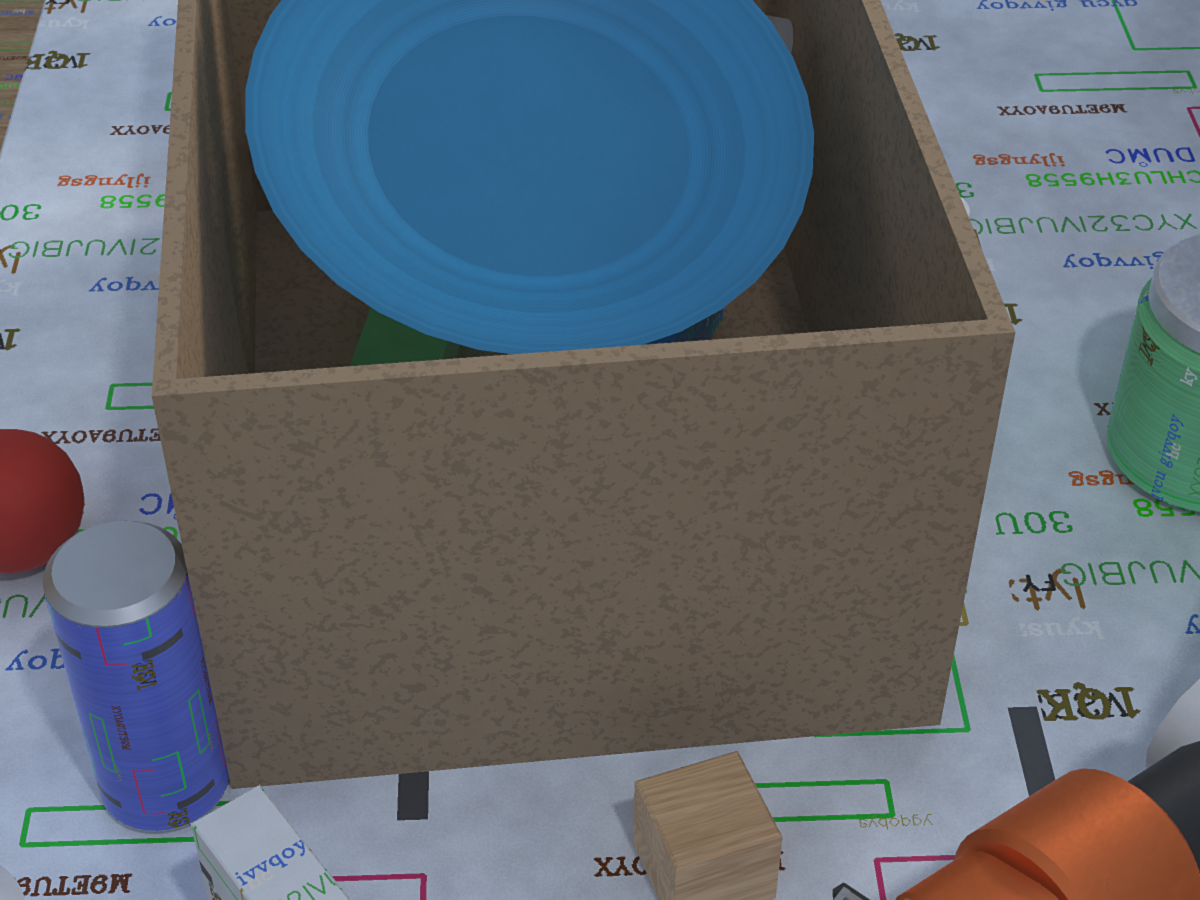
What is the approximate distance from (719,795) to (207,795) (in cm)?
20.8

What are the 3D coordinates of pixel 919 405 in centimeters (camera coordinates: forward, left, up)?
(72.7, -11.5, 1.6)

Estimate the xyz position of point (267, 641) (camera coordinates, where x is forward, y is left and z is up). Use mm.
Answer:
(774, 128, -74)

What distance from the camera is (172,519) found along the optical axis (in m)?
0.947

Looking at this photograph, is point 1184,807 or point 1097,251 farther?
point 1097,251

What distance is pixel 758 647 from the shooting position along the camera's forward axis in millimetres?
811

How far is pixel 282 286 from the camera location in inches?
42.01

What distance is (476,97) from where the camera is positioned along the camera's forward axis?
2.848ft

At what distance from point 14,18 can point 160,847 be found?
2.457 metres

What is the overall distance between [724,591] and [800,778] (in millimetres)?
104

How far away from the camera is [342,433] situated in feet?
2.311

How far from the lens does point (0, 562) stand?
2.929 ft

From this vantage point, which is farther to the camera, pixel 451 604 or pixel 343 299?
pixel 343 299

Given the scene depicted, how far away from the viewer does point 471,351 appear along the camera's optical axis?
1.030m

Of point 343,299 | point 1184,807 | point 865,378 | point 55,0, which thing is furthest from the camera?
point 55,0

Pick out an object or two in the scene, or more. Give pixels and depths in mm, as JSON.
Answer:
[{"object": "block", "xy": [706, 833], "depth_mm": 767}, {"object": "plate", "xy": [532, 160], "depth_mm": 856}]

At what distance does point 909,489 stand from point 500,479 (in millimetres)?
155

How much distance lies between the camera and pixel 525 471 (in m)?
0.727
